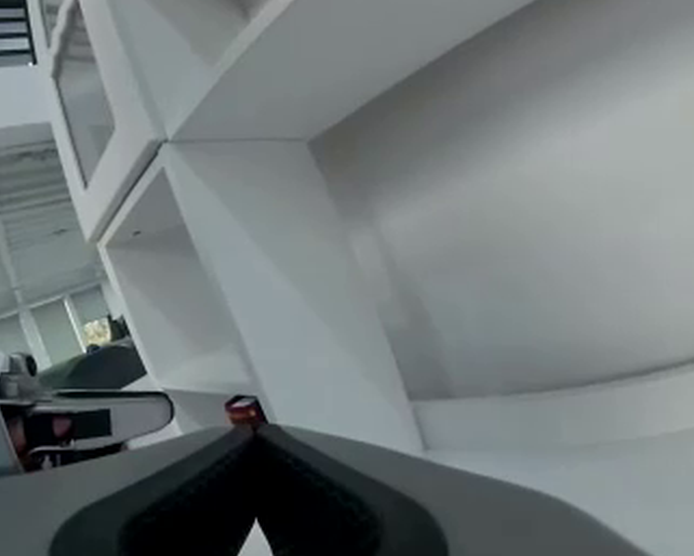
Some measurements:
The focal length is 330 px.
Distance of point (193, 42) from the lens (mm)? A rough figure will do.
The range from the camera to point (193, 42) is 320 millimeters.
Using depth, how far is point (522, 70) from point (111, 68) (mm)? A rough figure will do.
Straight-line distance, point (522, 70) to point (111, 68): 469 millimeters.
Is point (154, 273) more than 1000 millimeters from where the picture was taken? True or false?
False
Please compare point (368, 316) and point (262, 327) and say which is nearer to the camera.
In this photo, of point (368, 316) and point (262, 327), the one closer to the camera is point (262, 327).
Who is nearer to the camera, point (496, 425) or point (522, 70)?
Of point (496, 425) and point (522, 70), nearest the camera position is point (522, 70).
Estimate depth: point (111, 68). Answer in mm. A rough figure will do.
The distance from the camera to point (111, 68) is 251 millimeters.
